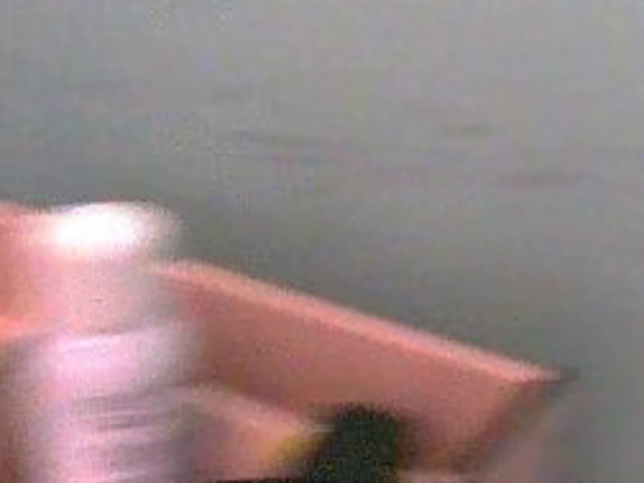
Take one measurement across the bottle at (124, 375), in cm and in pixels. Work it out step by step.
Actual size ≈ 4.8 cm
Edges: (21, 370), (186, 379)
Size in the image = √((186 − 21)² + (379 − 370)²) = 165 px
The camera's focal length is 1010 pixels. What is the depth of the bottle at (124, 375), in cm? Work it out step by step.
Distance = focal length × actual size ÷ size in the image = 1010 × 4.8 ÷ 165 = 29.4 cm
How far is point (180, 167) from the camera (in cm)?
47.5
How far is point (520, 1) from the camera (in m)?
0.388
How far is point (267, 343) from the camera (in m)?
0.374
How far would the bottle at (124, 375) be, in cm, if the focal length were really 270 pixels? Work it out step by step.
Distance = focal length × actual size ÷ size in the image = 270 × 4.8 ÷ 165 = 7.9 cm
